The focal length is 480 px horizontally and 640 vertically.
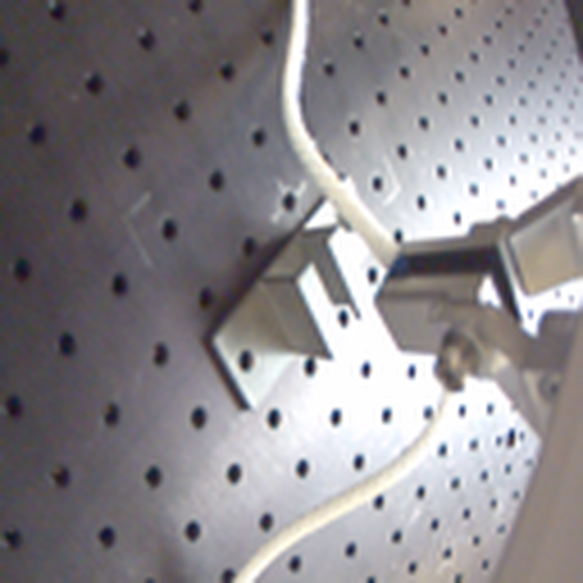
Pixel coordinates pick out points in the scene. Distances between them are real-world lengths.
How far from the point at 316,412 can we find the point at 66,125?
138 mm

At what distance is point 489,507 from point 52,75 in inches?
12.77

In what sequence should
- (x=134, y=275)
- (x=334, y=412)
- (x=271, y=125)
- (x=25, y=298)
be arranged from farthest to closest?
1. (x=334, y=412)
2. (x=271, y=125)
3. (x=134, y=275)
4. (x=25, y=298)

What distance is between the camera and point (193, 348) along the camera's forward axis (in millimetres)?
177

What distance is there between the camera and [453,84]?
0.903 ft

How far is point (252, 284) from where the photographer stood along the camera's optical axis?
0.629 ft

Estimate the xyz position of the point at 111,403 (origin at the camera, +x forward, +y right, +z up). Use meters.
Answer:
(0.159, -0.065, -0.029)

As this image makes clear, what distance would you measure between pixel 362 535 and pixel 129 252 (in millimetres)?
155

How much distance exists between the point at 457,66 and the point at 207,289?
19.4cm

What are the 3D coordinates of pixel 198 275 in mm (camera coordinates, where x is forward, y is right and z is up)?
(178, -37, 6)

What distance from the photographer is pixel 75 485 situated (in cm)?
15.0

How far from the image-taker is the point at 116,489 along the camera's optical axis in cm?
15.9

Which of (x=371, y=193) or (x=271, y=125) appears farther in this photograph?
(x=371, y=193)

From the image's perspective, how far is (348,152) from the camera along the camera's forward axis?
0.223 meters

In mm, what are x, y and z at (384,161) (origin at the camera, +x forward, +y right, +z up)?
(238, 45, 51)

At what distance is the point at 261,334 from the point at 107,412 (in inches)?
2.55

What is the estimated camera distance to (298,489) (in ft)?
0.681

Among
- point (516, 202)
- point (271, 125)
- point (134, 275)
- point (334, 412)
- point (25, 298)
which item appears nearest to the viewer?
point (25, 298)

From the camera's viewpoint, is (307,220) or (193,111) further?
(307,220)

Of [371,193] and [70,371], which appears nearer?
[70,371]

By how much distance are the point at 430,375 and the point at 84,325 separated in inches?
7.31

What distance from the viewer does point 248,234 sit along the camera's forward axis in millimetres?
191

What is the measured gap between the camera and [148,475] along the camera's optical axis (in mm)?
179
